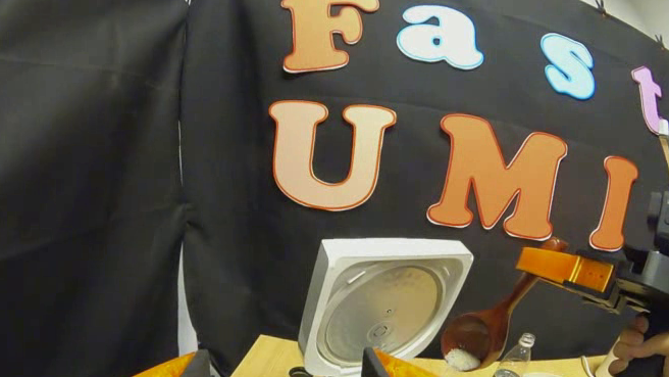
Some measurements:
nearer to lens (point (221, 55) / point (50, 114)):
Point (50, 114)
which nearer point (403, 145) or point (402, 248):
Point (402, 248)
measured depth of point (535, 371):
61 centimetres
